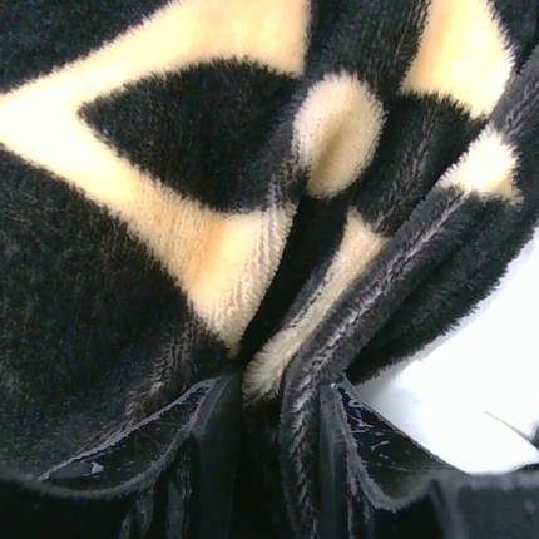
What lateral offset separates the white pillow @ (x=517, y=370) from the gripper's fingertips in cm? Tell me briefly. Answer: 6.9 cm right to line up with the white pillow @ (x=517, y=370).
